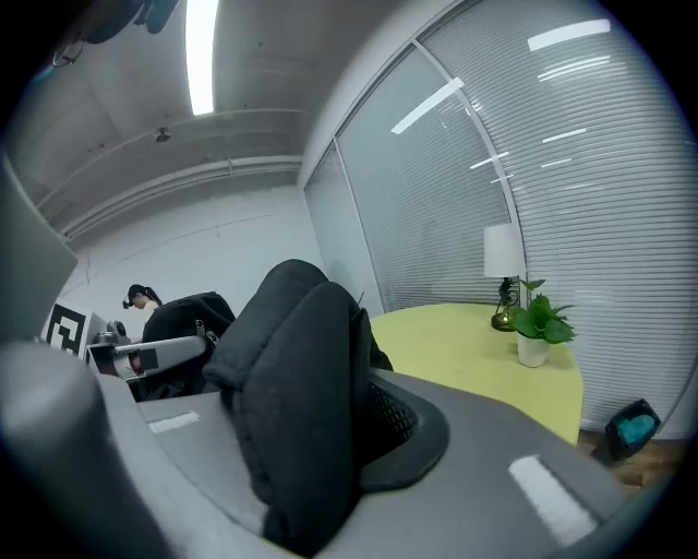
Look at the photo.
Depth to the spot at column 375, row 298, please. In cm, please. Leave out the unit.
159.2
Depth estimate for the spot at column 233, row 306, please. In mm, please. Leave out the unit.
2016
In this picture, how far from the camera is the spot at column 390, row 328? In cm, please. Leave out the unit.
85.3
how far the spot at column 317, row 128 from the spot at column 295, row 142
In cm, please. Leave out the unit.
86.4
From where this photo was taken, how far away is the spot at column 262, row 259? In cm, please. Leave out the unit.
221.7
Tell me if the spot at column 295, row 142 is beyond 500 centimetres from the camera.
No.
